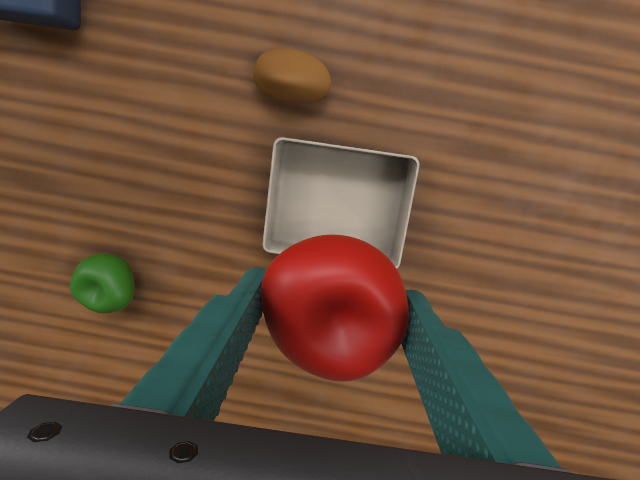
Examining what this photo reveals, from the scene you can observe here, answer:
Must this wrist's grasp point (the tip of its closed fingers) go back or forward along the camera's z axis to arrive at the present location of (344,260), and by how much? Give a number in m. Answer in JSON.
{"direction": "back", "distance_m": 0.038}

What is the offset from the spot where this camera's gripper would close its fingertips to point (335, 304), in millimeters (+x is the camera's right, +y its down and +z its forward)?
(0, -3, -33)

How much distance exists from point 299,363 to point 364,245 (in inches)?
2.54

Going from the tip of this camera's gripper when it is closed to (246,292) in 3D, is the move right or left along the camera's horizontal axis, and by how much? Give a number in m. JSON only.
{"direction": "left", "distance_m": 0.039}

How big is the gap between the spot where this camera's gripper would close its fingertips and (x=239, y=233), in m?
0.300

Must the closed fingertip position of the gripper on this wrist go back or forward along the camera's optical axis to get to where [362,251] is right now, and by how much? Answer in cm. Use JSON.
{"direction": "back", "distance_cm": 3.1}

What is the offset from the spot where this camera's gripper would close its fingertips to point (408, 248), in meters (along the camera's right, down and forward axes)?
(0.105, -0.022, 0.272)

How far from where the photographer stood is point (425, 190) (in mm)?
461

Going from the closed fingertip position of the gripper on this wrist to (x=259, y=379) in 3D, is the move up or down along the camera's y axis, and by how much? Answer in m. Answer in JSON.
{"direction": "down", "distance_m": 0.163}

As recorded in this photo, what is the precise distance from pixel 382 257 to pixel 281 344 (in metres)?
0.063

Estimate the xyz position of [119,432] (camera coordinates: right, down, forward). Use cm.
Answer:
(-3.6, 3.4, 6.7)

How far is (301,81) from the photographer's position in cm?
39.4

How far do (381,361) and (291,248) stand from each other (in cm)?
6.7

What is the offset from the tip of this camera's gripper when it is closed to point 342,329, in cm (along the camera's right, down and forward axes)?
(0.4, 1.0, -2.7)

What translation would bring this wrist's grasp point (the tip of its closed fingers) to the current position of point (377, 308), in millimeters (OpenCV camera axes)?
(19, -2, -36)

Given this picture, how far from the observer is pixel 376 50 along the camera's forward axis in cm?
42.9

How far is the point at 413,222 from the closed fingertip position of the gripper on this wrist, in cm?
29.2

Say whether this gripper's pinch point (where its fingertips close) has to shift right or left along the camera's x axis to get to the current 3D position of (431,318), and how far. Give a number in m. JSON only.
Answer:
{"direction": "right", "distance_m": 0.042}

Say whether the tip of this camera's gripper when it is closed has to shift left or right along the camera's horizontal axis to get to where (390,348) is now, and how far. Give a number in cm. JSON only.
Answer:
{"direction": "right", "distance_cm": 2.5}

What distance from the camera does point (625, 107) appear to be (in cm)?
43.3
